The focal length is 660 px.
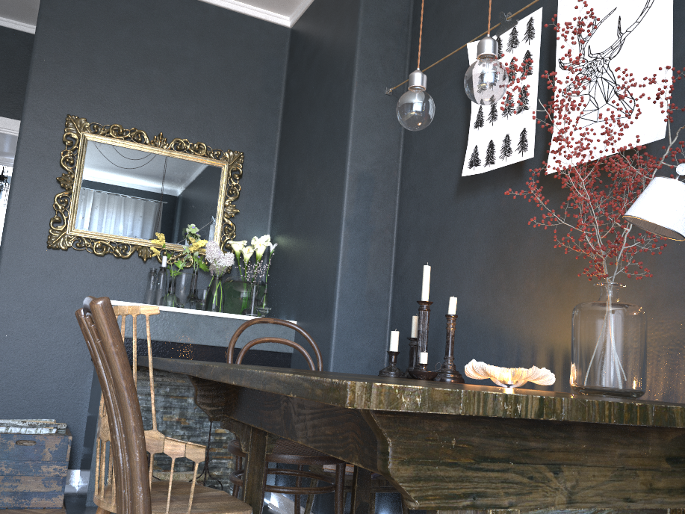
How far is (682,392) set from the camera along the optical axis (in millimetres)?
1754

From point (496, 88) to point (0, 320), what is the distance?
2972 mm

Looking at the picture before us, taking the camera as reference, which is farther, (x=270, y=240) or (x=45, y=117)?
(x=270, y=240)

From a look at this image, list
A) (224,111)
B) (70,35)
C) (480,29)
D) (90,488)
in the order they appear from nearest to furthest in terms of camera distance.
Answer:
(480,29)
(90,488)
(70,35)
(224,111)

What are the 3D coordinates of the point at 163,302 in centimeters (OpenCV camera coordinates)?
(-99, 26, 367)

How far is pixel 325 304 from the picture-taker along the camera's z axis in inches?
128

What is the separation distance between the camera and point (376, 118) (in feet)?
11.0

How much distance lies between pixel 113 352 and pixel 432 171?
92.2 inches

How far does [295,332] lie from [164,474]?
997 mm

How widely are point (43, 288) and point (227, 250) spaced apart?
1.06m

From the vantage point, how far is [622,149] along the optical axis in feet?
5.24

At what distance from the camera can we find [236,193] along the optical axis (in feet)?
13.5

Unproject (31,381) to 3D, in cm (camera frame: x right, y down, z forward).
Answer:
(-167, 67, 353)

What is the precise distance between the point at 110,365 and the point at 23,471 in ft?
7.96

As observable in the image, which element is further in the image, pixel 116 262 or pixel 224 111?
pixel 224 111

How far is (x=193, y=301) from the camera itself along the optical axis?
3.85m

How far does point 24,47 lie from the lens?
478cm

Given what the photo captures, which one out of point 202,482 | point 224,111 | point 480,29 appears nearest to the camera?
point 480,29

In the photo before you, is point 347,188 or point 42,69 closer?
point 347,188

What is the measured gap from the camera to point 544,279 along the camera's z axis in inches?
90.4

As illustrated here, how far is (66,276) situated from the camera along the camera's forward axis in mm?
3665

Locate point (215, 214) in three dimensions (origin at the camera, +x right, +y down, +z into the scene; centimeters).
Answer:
(-78, -26, 405)

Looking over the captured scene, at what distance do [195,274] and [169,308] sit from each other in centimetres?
62
